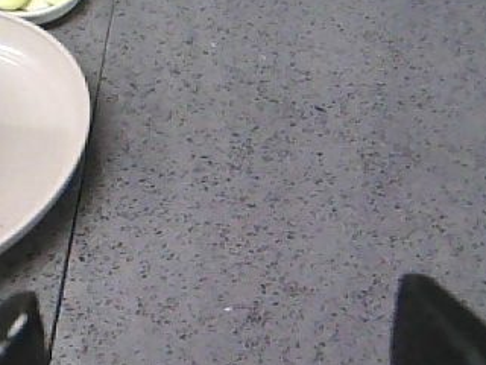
**How far is the plate at pixel x=9, y=82 from the end effector fingertips, in centimetres? Reply in plain English.**
Straight-line range from the fingertips to the plate at pixel x=9, y=82: 32.3 cm.

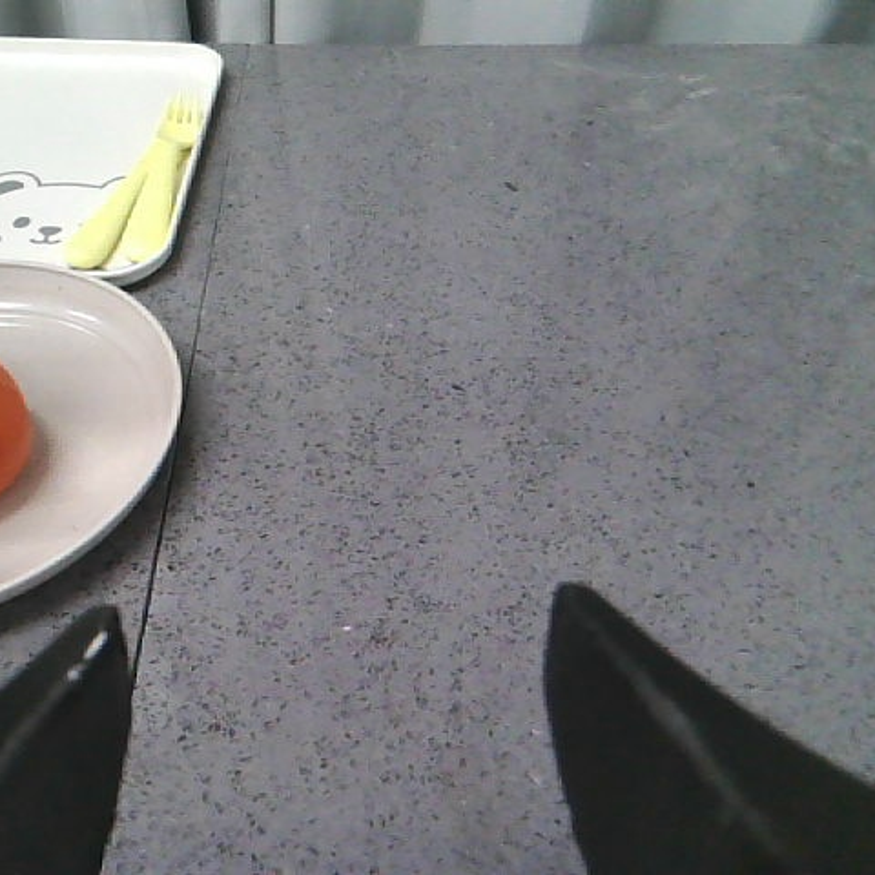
**How far is the plate at pixel x=90, y=356 from the end effector fingertips, in centimetres? Reply in plain English.**
Straight-line range from the fingertips to the plate at pixel x=90, y=356: 31.9 cm.

